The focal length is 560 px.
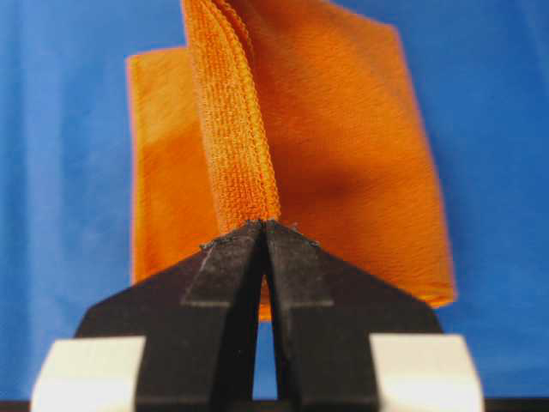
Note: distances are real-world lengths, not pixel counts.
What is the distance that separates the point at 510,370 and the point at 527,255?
0.194 ft

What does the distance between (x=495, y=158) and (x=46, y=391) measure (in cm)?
28.0

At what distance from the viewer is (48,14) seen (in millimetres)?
327

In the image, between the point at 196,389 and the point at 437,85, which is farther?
the point at 437,85

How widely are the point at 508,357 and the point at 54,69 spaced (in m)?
0.285

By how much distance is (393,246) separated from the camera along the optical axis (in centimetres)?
26.1

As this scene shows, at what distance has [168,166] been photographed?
0.922 feet

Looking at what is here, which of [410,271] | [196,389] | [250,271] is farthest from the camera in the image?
[410,271]

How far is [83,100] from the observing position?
1.026ft

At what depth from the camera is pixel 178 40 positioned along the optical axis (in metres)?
0.316

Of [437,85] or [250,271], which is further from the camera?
[437,85]

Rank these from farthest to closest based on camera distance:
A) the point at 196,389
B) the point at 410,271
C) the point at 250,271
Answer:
the point at 410,271 → the point at 250,271 → the point at 196,389

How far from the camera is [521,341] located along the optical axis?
270mm

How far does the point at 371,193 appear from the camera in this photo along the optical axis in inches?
10.61

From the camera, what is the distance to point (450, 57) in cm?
32.4

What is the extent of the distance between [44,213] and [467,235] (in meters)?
0.219

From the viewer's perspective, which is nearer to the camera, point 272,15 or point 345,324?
point 345,324

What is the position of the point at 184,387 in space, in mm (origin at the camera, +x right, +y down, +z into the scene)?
(-12, 24, 77)

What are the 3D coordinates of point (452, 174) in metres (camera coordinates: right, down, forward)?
(0.097, -0.021, 0.299)

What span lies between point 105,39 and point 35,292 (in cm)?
14.9

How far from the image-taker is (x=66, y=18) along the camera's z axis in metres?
0.327

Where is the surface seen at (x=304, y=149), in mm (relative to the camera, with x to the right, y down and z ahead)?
(17, -31, 272)

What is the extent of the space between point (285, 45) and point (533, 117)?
14.5 centimetres
